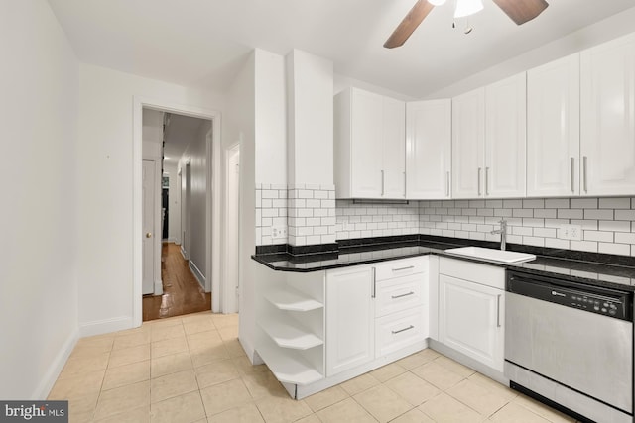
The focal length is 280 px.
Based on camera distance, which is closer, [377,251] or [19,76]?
[19,76]

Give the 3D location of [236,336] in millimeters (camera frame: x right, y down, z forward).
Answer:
(-814, 1259, 2822)

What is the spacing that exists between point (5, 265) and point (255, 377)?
64.9 inches

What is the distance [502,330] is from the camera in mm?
2012

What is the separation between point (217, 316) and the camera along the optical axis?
3322 mm

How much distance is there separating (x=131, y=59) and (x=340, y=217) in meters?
2.47

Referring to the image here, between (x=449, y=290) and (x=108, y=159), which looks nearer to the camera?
(x=449, y=290)

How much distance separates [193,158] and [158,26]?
4.01 m

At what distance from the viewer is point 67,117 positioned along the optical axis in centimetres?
238

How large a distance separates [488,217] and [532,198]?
0.50 m

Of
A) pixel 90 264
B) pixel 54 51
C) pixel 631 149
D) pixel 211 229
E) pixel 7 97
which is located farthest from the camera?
pixel 211 229

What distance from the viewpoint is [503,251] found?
2.58 metres

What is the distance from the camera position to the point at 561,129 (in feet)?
6.63

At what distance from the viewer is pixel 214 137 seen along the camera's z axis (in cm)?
334

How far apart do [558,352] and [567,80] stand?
72.1 inches

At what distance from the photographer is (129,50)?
7.98 feet

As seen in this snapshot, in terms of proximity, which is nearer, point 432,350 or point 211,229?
point 432,350

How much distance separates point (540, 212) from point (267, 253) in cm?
235

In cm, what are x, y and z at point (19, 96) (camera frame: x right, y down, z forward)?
(-166, -64, 156)

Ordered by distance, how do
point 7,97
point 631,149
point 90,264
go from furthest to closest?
1. point 90,264
2. point 631,149
3. point 7,97

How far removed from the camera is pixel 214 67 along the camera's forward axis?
2.71 meters

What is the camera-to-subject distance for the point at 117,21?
2.05m

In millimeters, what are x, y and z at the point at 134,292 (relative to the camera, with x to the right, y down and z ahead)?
(-1921, 854, 2941)
